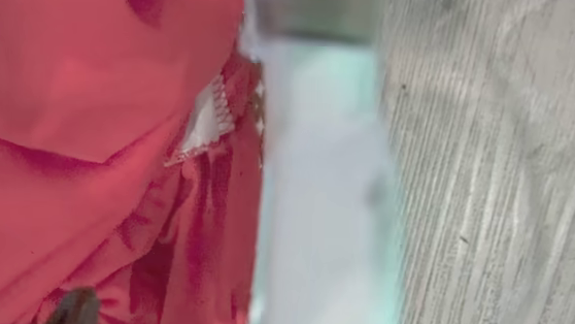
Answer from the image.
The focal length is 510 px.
depth from camera for the spot at pixel (482, 255)
Measure in centimetres. Digits only.

20.2

Depth estimate for the spot at pixel (3, 155), please. Measure in centimetres. Digits only.

13.0

Distance of the spot at pixel (65, 235) from the lens? Measure in centimetres. Digits only.

14.1

In the actual world, the spot at pixel (494, 37) is how far from the spot at pixel (482, 255)? Measure in centimetres. Digits only.

7.8

Check: the spot at pixel (450, 2) nearer than 30 cm to camera? (Y/N)

Y

